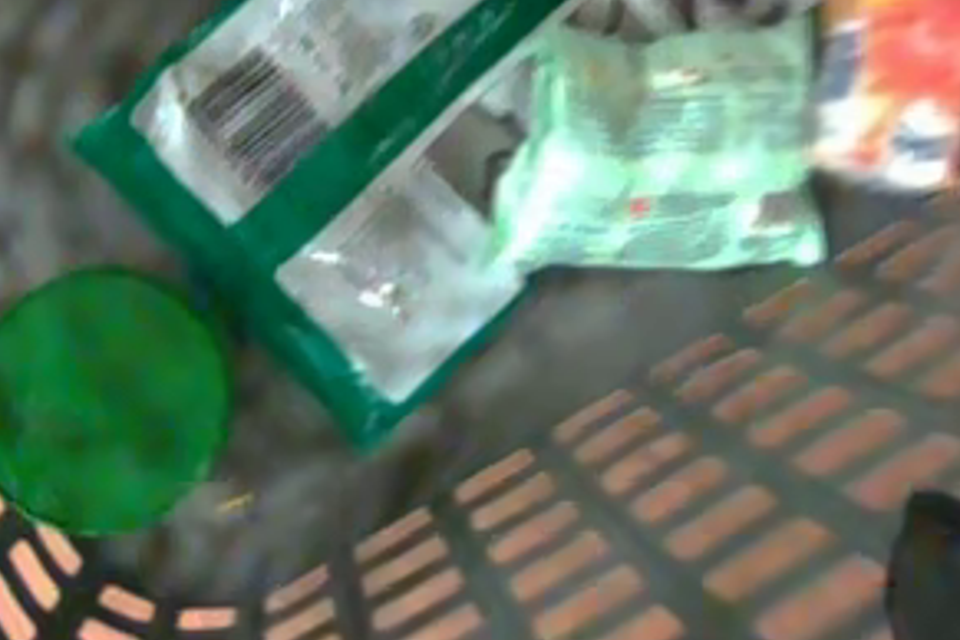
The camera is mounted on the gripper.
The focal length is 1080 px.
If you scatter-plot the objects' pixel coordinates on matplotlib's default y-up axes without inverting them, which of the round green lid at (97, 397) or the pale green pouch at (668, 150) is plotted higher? the round green lid
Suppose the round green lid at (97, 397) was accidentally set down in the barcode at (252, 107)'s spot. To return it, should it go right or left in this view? left
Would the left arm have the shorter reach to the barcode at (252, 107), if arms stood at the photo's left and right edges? yes
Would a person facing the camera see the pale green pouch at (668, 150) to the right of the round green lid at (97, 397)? no
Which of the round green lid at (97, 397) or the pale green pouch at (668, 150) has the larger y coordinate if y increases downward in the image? the round green lid
